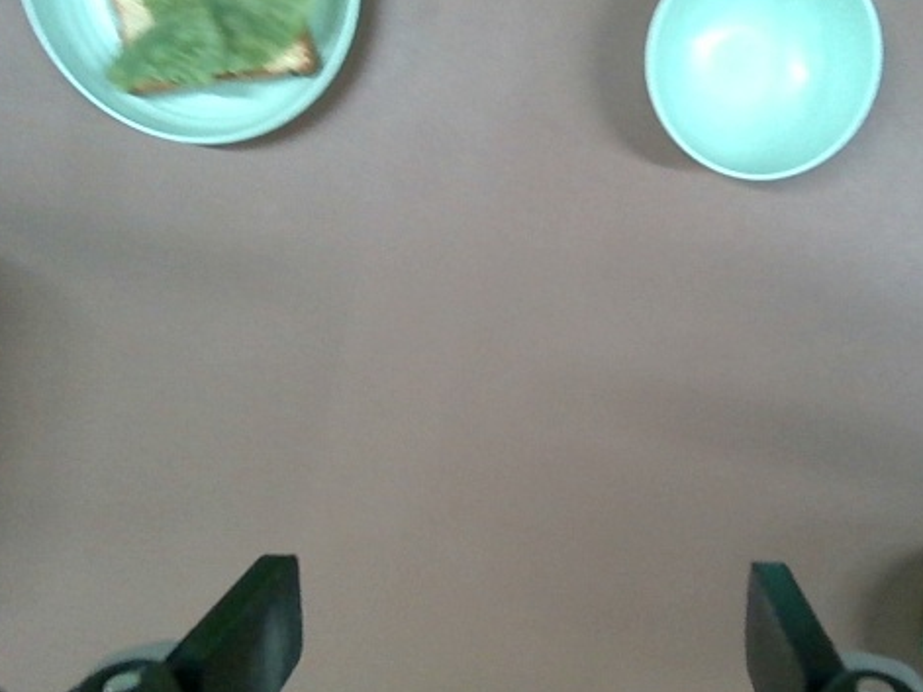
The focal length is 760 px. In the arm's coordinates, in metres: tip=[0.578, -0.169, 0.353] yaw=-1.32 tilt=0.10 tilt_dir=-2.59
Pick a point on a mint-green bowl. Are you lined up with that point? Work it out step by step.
Mint-green bowl: pixel (765, 48)
Going straight down, the gripper lands at: (542, 313)
Error right in the picture ≈ 0.144 m
Error up in the picture ≈ 0.170 m
Picture right, in the arm's axes = (cos(yaw), sin(yaw)) = (cos(-1.32), sin(-1.32)) = (0.248, -0.969)
Picture up, in the arm's axes = (-sin(yaw), cos(yaw)) = (0.969, 0.248)
Move = error right · picture right + error up · picture up = 0.144 · (0.248, -0.969) + 0.170 · (0.969, 0.248) = (0.200, -0.097) m
Goal = tip + move = (0.578, -0.169) + (0.200, -0.097) = (0.778, -0.266) m
Distance to move = √(0.200² + (-0.097)²) = 0.222 m
Lined up (within 0.02 m)? 0.222 ≥ 0.02, so no
